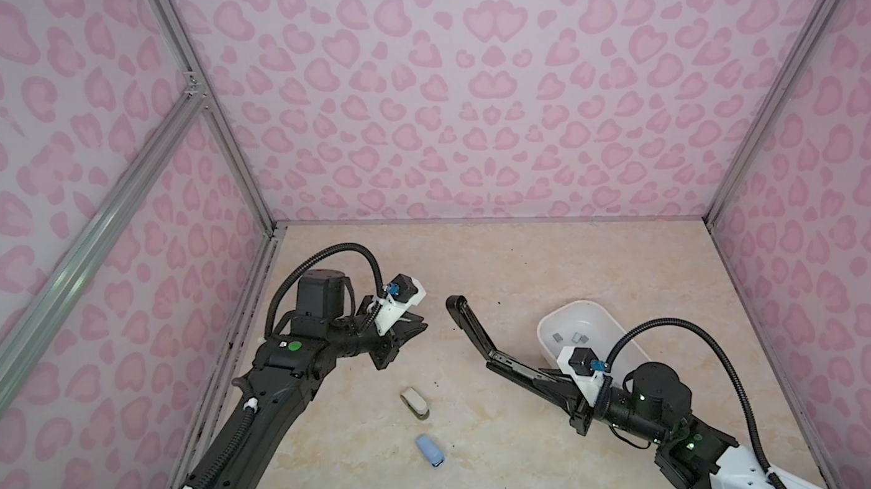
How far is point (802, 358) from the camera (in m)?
0.960
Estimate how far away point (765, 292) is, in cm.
107.5
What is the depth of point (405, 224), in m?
1.242
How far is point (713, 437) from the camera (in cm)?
60.9
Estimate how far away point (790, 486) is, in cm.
51.4
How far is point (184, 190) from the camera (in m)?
0.939
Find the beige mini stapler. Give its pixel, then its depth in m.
(410, 396), 0.896 m
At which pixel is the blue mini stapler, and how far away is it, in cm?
(434, 455), 82.1 cm
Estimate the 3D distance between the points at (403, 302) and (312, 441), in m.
0.398
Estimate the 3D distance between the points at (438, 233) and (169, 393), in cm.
67.2
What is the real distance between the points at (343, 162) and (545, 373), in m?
0.709
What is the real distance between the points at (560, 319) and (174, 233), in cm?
78.7
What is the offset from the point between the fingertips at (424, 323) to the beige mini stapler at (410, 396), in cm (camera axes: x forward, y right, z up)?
12.0, -3.7, -15.8
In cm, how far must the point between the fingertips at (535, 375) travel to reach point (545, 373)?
1.8
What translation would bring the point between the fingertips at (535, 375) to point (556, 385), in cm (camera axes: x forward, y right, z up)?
-4.7, 2.6, -0.4
